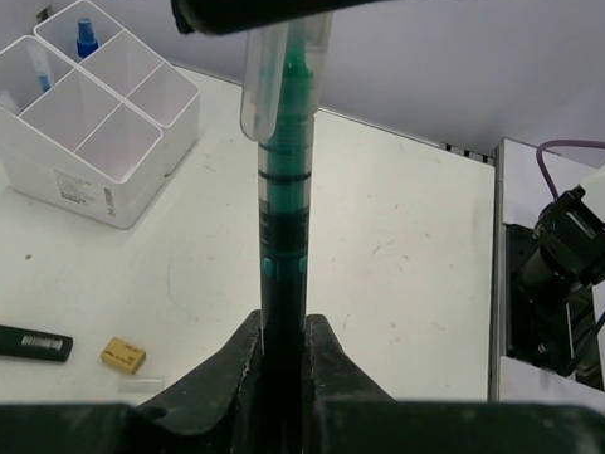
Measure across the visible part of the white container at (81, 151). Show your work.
Physical size ≈ 14.2 cm
Edges: (21, 191), (98, 83)
Size in pixels = √((98 - 21)² + (191 - 83)²) = 133 px
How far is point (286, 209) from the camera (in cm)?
9.6
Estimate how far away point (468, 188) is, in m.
0.688
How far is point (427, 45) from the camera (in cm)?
68.7
